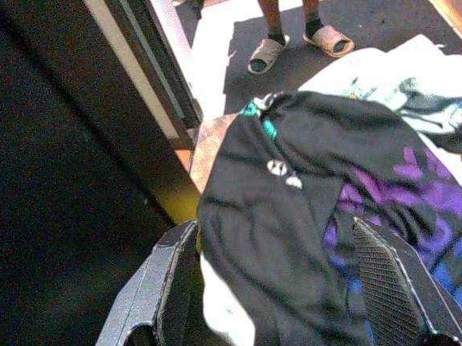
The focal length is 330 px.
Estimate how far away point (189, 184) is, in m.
0.471
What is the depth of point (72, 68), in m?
0.253
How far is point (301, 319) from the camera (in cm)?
21.6
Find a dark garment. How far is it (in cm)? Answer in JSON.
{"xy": [308, 161], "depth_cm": 26.6}
